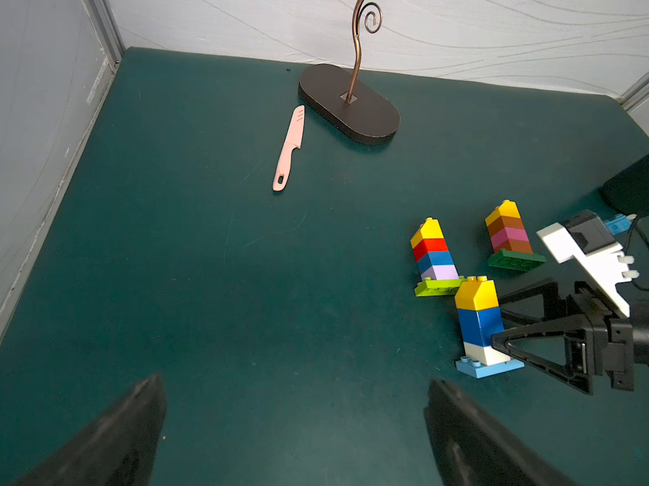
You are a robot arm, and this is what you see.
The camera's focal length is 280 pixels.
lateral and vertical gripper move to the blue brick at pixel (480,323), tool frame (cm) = 20.9 right, 13.3 down
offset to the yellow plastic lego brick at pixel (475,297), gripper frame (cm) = 20.7 right, 11.2 down, 19.4 forward
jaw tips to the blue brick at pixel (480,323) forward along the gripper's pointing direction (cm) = 17.7
